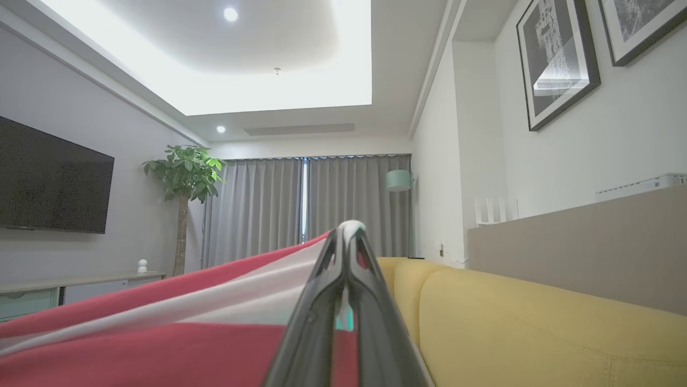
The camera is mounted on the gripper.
Q1. Which one's nearer, the leafy green plant near (x=185, y=172) or the dark TV near (x=54, y=177)?
a: the leafy green plant
b: the dark TV
A1. b

Q2. Please estimate how far the dark TV near (x=54, y=177) lies from the leafy green plant near (x=185, y=172).
a: 0.67 m
b: 1.16 m
A2. b

Q3. In terms of distance from the camera, does point (x=74, y=38) exceed point (x=182, y=191)?
a: No
b: Yes
A3. a

Q4. what is distance of point (x=85, y=265) to the camera
a: 4.29 m
b: 8.43 m
c: 2.18 m
A4. c

Q5. I'd like the distance from the camera to point (x=204, y=58).
a: 2.36 m
b: 3.44 m
A5. a

